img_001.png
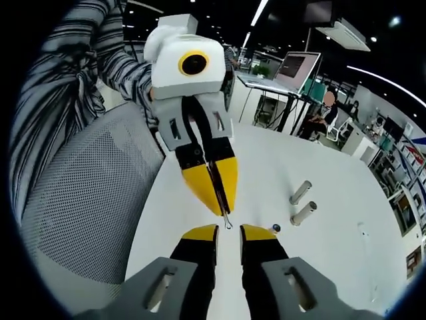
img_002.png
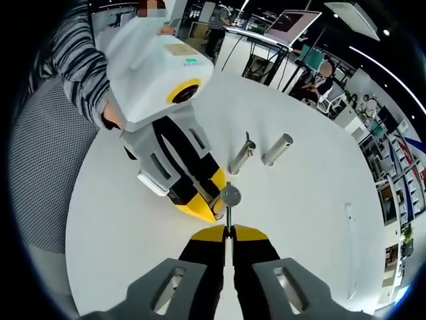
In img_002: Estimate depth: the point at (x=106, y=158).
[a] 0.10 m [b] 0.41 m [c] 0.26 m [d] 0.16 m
d
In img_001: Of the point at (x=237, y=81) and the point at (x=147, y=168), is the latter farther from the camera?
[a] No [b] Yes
a
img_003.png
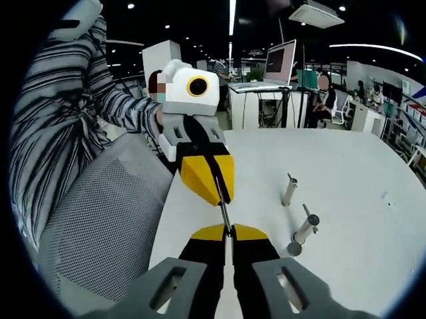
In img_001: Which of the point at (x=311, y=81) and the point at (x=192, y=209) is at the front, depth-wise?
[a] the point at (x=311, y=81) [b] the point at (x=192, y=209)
b
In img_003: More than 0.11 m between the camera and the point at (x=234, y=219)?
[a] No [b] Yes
b
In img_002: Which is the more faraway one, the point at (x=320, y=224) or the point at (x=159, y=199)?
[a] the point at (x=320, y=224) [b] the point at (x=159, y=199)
a
